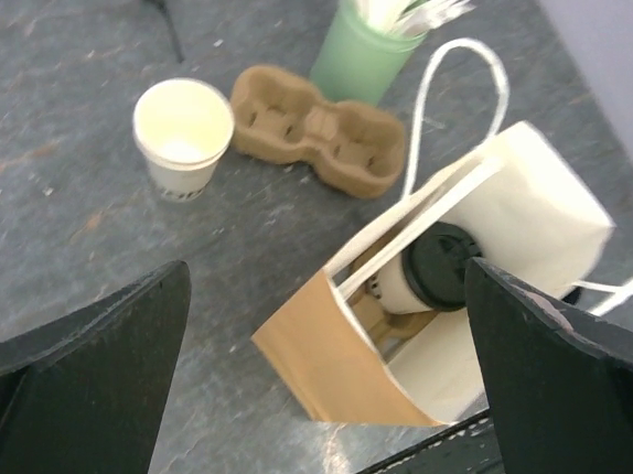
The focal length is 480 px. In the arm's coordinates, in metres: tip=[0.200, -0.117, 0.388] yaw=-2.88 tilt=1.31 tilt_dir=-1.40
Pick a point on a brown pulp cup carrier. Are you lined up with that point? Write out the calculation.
Brown pulp cup carrier: pixel (293, 127)
Where the gripper would land if it went straight down: (218, 374)
Offset right in the picture: about 0.063 m
Offset up in the picture: about 0.282 m
Picture right, in the arm's axes = (cos(yaw), sin(yaw)) = (cos(-2.88), sin(-2.88)) = (-0.966, -0.259)
Picture up, in the arm's axes = (-sin(yaw), cos(yaw)) = (0.259, -0.966)
Move = offset right * picture right + offset up * picture up = 0.063 * (-0.966, -0.259) + 0.282 * (0.259, -0.966) = (0.012, -0.289) m
Goal = tip + move = (0.200, -0.117) + (0.012, -0.289) = (0.212, -0.406) m
Distance to move = sqrt(0.012^2 + (-0.289)^2) = 0.289 m
Lined up (within 0.02 m)? 0.289 >= 0.02, so no
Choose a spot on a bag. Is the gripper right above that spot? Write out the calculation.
Bag: pixel (511, 193)
Where the gripper would land if it went straight down: (218, 374)
Offset right in the picture: about 0.217 m
Offset up in the picture: about 0.133 m
Picture right, in the arm's axes = (cos(yaw), sin(yaw)) = (cos(-2.88), sin(-2.88)) = (-0.966, -0.259)
Picture up, in the arm's axes = (-sin(yaw), cos(yaw)) = (0.259, -0.966)
Move = offset right * picture right + offset up * picture up = 0.217 * (-0.966, -0.259) + 0.133 * (0.259, -0.966) = (-0.175, -0.185) m
Goal = tip + move = (0.200, -0.117) + (-0.175, -0.185) = (0.025, -0.302) m
Distance to move = sqrt((-0.175)^2 + (-0.185)^2) = 0.255 m
Lined up (within 0.02 m)? 0.255 >= 0.02, so no
